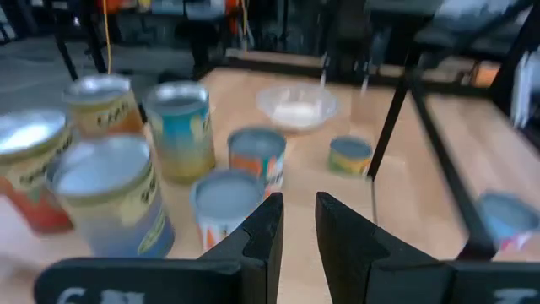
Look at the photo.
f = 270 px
Taking depth into account, the orange can seen at (98, 96) and the carrot can seen at (36, 138) are 0.08 meters apart.
Along the camera's viewing axis, the carrot can seen at (36, 138) is 0.22 meters out.
The blue-and-yellow can seen at (177, 108) has a width of 0.06 meters.
The distance from the camera to the blue-and-yellow can seen at (177, 108) comes out to 0.27 meters.
The length of the blue-and-yellow can seen at (177, 108) is about 0.11 meters.
Along the camera's viewing axis, the orange can seen at (98, 96) is 0.28 meters out.
